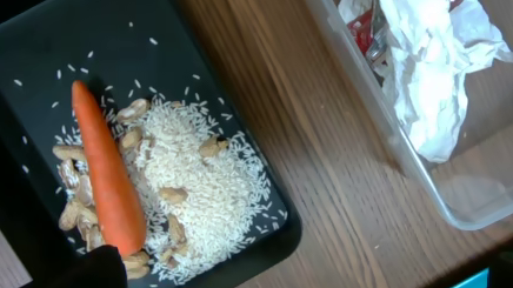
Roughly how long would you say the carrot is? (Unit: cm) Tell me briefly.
Along its longest axis, the carrot measures 13.6 cm.
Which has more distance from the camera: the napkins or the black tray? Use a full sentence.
Looking at the black tray and the napkins, the one further back is the black tray.
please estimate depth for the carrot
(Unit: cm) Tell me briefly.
Measured from the camera, the carrot is 28.1 cm away.
